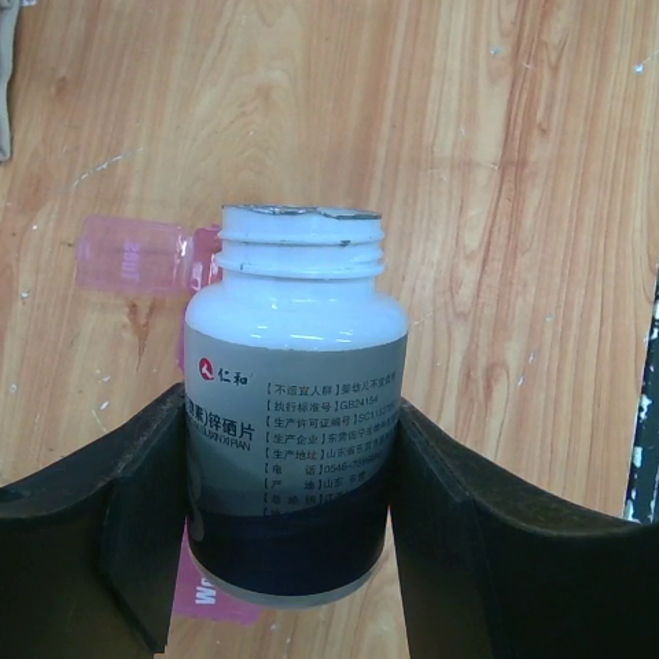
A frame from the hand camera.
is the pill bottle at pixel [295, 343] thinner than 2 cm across no
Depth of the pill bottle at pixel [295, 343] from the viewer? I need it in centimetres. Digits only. 10
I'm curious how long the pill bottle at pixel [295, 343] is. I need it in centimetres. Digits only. 8
